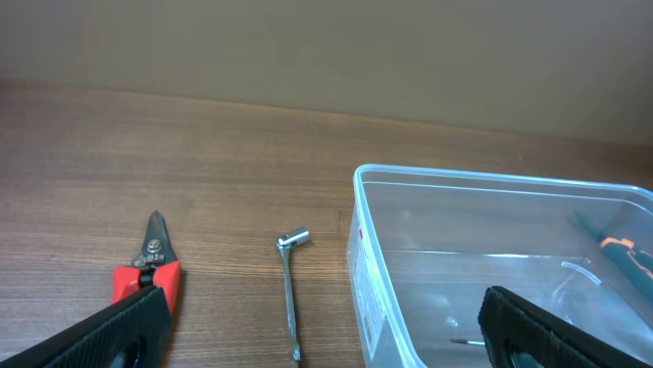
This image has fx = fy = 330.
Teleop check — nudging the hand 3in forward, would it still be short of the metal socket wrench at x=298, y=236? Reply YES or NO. YES
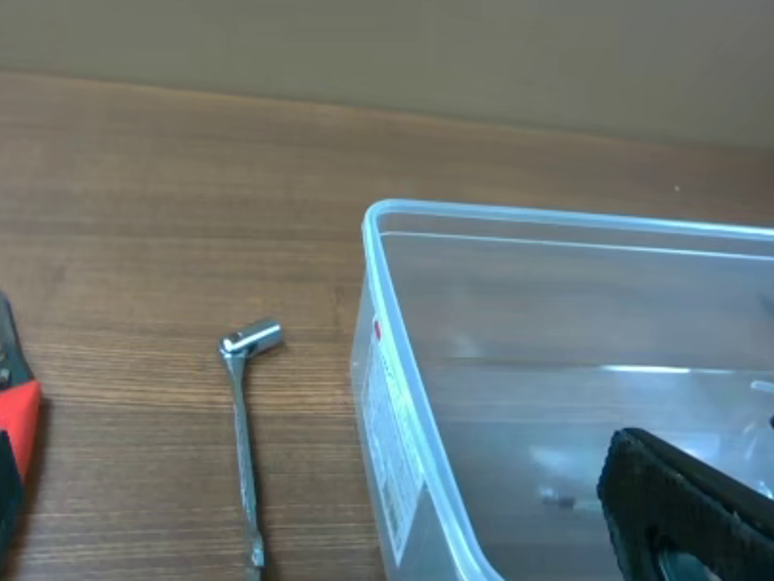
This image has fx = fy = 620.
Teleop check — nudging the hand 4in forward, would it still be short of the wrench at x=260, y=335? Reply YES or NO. YES
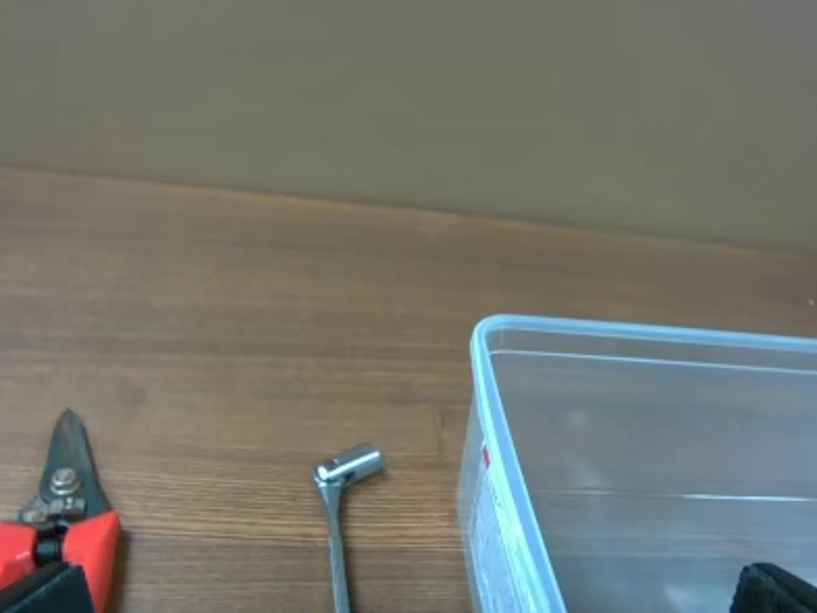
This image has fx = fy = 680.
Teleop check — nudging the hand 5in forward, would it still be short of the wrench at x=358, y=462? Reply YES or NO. YES
